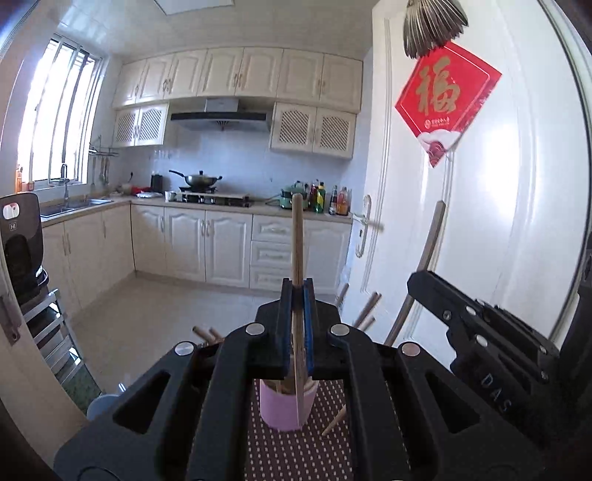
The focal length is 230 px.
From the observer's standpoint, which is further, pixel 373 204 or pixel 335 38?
pixel 335 38

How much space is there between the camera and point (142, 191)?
1.969 meters

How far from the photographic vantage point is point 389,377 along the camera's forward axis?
5.9cm

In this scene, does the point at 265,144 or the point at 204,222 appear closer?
the point at 204,222

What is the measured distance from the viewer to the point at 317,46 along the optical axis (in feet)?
5.080

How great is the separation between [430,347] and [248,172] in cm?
207.6

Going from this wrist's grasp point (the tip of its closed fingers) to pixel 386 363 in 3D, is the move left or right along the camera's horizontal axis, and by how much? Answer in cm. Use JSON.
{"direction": "right", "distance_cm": 2.9}

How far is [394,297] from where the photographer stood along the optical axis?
25.28 inches

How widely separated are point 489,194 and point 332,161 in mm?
1914

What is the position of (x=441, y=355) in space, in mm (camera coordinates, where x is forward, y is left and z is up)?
(410, -346, -306)

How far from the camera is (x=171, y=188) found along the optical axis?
2.130 m

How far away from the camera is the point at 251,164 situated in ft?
7.052

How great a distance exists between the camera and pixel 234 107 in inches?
68.18

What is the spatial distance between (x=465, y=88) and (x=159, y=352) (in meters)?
1.752

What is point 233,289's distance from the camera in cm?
190.5

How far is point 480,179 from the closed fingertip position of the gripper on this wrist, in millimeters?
471

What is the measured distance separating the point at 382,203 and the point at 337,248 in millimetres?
1135

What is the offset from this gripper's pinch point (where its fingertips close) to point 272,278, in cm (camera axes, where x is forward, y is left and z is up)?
(177.0, 20.9, -38.4)

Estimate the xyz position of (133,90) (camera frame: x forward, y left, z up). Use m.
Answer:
(1.549, 1.668, 1.397)

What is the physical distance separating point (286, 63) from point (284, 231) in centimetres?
147.5

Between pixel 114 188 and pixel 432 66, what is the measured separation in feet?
9.240

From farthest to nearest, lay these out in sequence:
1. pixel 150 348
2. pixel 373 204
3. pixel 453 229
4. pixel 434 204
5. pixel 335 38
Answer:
pixel 335 38, pixel 150 348, pixel 373 204, pixel 434 204, pixel 453 229

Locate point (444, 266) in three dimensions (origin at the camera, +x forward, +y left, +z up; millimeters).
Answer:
(463, -352, -93)

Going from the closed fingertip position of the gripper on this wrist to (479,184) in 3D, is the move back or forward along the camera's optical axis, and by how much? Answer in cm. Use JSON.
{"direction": "forward", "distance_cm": 23.4}

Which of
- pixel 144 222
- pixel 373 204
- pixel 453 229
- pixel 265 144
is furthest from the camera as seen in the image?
pixel 265 144

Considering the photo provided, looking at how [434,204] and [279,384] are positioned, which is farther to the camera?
[434,204]

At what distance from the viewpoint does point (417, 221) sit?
567 mm
